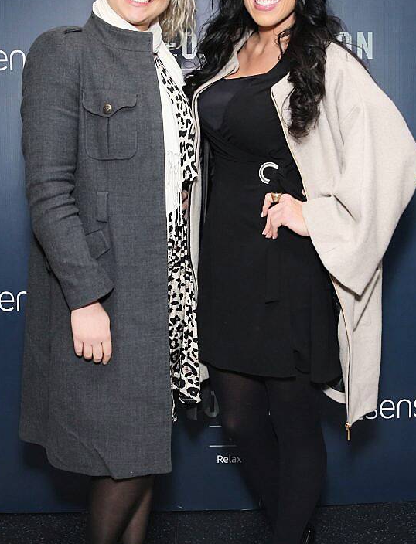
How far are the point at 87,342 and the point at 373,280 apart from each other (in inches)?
27.8

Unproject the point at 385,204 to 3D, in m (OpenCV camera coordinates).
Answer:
(0.40, -0.15, 1.84)

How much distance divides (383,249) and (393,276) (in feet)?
2.26

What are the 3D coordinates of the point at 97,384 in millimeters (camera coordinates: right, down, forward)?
(-245, 248, 1784)

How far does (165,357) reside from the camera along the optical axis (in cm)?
182

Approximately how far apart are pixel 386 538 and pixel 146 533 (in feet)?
2.38

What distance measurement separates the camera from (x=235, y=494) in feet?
8.60

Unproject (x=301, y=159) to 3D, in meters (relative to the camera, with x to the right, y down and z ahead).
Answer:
(0.21, -0.26, 1.86)

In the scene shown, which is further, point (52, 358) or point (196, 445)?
point (196, 445)

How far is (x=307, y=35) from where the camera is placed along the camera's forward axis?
185 centimetres

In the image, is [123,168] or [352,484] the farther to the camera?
[352,484]

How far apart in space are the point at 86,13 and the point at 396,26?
36.4 inches

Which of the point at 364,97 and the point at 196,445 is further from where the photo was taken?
the point at 196,445

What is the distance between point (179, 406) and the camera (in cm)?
206

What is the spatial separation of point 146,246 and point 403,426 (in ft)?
4.23

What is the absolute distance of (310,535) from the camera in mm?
2107

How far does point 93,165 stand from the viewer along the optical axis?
173 centimetres

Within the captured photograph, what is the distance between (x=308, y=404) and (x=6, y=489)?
1.13 meters

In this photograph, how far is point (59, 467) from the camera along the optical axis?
185 cm

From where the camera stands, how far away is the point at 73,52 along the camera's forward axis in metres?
1.70

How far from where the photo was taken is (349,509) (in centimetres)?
263
